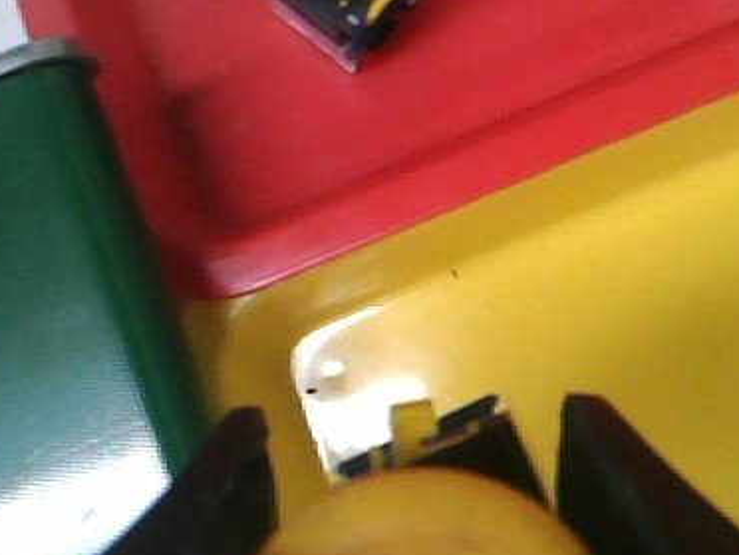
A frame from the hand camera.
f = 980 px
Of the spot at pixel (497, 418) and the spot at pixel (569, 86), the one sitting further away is the spot at pixel (569, 86).
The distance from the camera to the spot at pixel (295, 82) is 11.3 inches.
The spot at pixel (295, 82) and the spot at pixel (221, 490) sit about 8.2 inches from each other.
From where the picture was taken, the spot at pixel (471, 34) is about 11.2 inches away.
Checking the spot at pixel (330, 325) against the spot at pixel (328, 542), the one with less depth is the spot at pixel (328, 542).
